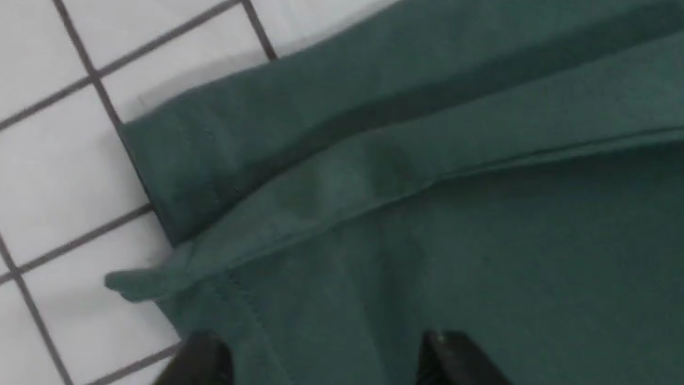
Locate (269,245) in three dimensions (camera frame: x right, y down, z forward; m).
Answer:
(-0.019, 0.014, 0.222)

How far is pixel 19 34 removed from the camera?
0.752 feet

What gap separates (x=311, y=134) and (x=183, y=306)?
6.2 cm

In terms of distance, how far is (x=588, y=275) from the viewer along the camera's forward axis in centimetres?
21.1

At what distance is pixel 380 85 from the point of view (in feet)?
0.707

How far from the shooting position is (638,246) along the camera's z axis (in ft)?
0.683

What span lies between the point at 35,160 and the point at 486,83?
0.126m

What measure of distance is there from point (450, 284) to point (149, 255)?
84 mm

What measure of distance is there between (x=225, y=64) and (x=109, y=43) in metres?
0.033

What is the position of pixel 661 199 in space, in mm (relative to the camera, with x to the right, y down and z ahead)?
(77, 2, 206)

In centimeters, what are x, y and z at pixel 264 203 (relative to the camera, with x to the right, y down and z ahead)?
(-2.0, 0.3, 22.1)

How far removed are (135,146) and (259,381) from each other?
0.074 metres

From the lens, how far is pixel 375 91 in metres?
0.216

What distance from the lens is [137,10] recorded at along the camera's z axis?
22.4 centimetres

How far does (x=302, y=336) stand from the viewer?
0.232 m

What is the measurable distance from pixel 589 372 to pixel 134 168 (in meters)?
0.132

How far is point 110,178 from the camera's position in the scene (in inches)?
9.12

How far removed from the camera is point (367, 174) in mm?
216
